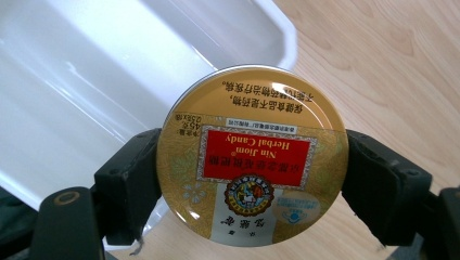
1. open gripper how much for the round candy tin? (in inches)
2.7 inches
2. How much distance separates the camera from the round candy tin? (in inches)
3.2 inches
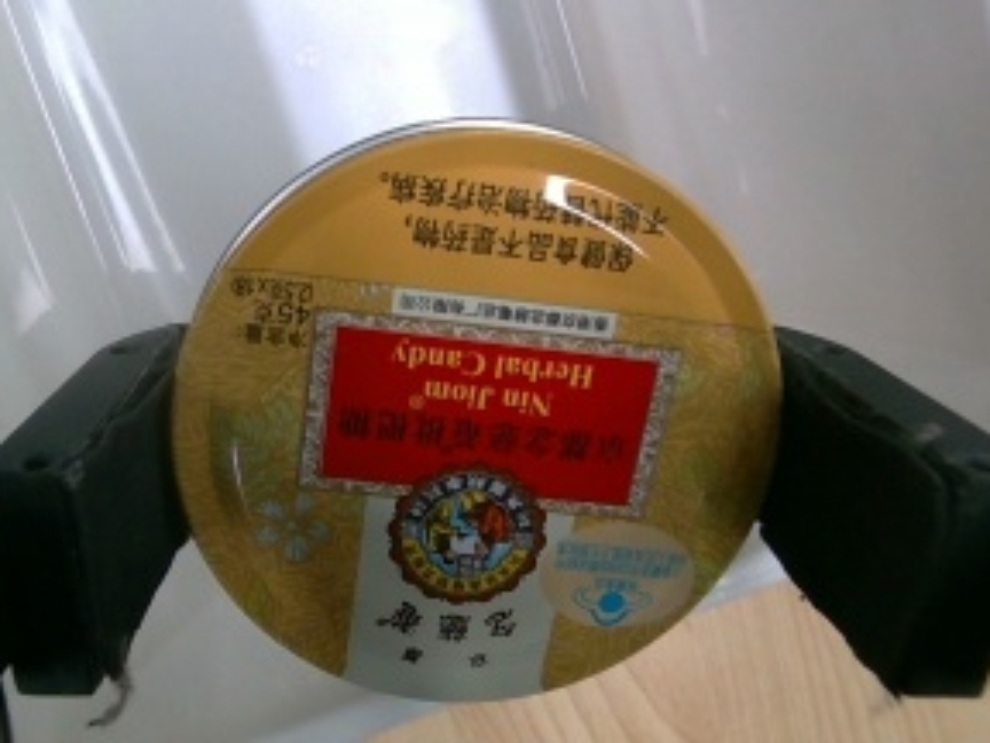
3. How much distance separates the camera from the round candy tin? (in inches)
3.2 inches
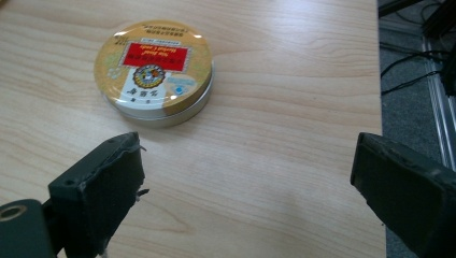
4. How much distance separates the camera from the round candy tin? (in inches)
5.4 inches
